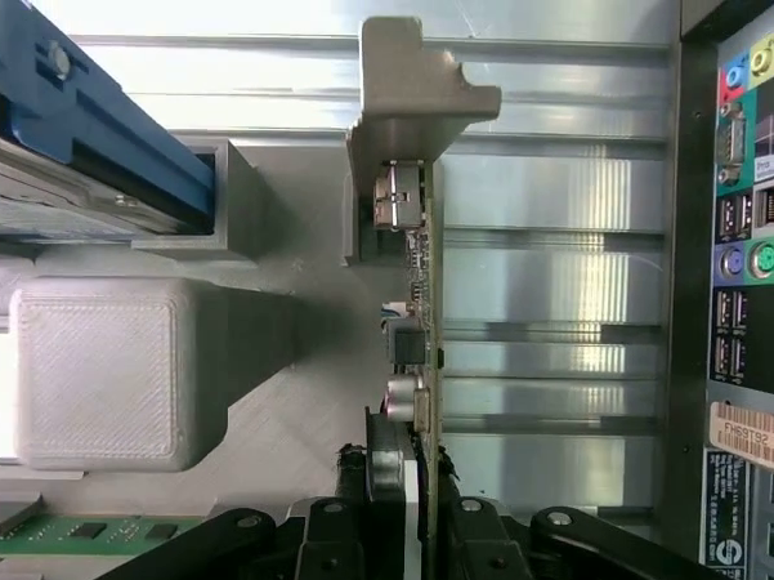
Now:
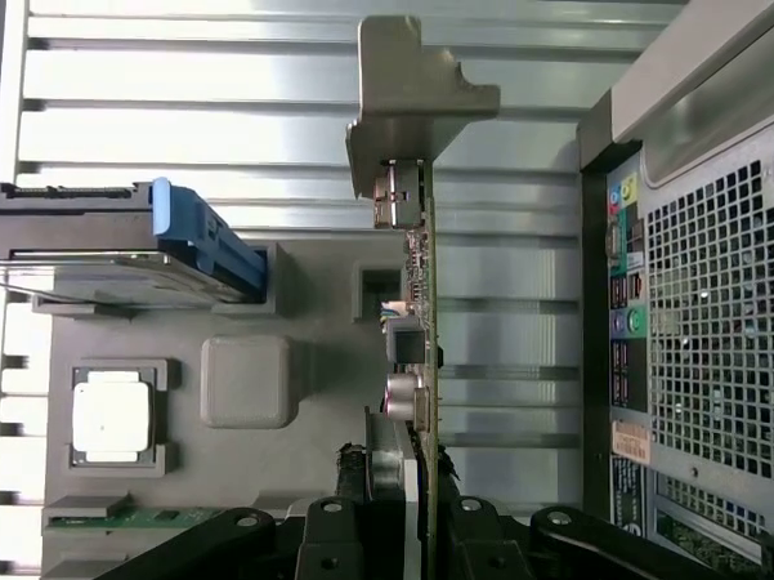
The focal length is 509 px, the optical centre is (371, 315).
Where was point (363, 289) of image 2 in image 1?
[360, 218]
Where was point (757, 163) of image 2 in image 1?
out of view
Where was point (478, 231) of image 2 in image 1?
[523, 134]
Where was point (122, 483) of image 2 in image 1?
[30, 485]
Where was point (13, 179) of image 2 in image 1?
out of view
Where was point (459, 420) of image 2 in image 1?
[492, 398]
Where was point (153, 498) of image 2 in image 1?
[76, 503]
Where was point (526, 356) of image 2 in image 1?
[585, 310]
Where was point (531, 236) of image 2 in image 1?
[597, 142]
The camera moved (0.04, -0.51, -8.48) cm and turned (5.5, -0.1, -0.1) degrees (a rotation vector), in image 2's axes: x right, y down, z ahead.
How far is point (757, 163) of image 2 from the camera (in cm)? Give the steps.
Same point in image 1: out of view, so can't triangulate
Estimated depth ≈ 17.5 cm
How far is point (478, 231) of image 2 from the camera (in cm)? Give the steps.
Same point in image 1: (523, 134)
Lens distortion: small
With the camera's turn undone = (523, 134) rotated by (-5.5, 0.1, 0.1) degrees = (520, 188)
Disparity in y = 188 − 231 = -43 px
Pixels from centre = 188 − 315 = -127 px
Depth = (focal length × move down − pixels from centre × move ahead) / disparity = (509 × (-0.51) − (-127) × (-8.48)) / (-43) = (-259.59 − 1076.96) / (-43) = -1336.55 / (-43) = 31.1 cm
